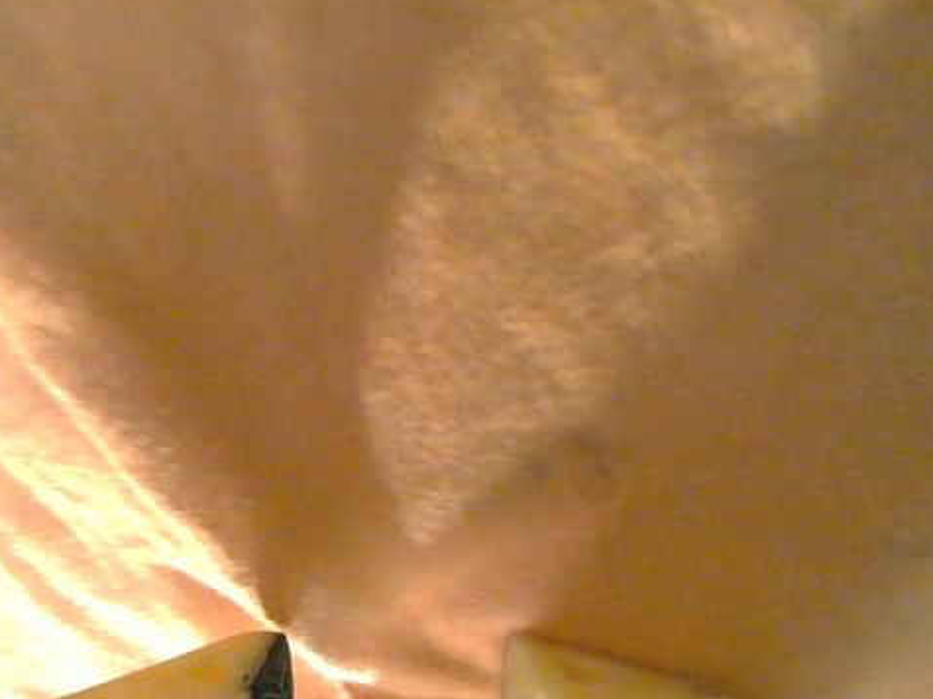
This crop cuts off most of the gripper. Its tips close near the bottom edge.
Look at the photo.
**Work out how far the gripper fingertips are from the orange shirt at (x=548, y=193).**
6 cm.

